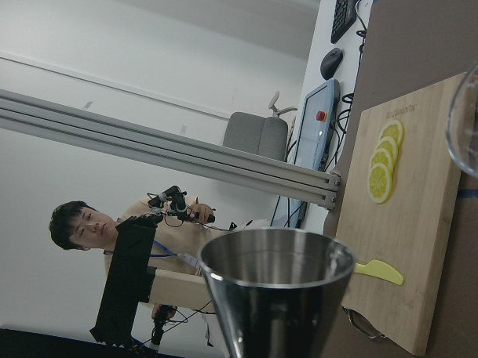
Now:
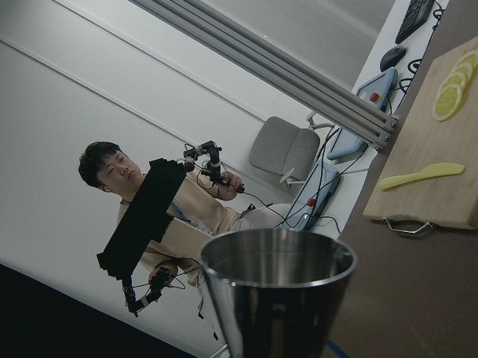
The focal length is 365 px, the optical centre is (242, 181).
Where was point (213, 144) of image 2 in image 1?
[178, 189]
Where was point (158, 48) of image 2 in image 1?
[101, 72]
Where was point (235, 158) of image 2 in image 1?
hidden
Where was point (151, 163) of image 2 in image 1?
[118, 227]
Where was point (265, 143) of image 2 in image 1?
[234, 143]
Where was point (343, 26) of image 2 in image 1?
[282, 2]
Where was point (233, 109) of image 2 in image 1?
[193, 114]
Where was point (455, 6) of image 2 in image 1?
[374, 38]
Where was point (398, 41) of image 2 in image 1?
[334, 41]
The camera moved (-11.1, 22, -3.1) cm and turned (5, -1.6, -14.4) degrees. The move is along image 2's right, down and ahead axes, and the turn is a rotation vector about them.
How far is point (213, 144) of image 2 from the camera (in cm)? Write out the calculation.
In image 1: (178, 189)
Lens distortion: small
With the camera's turn undone = (178, 189) rotated by (-5, 1.6, 14.4) degrees = (184, 206)
Shift in y = 206 − 144 = 62 px
Pixels from centre = 206 − 181 = 25 px
Depth = (focal length × move down − pixels from centre × move ahead) / shift = (365 × 22 − 25 × (-3.1)) / 62 = (8030 − (-77.5)) / 62 = 8107.5 / 62 = 130.8 cm
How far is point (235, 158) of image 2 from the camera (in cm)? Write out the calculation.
In image 1: hidden, so can't triangulate
Estimated depth ≈ 265.0 cm
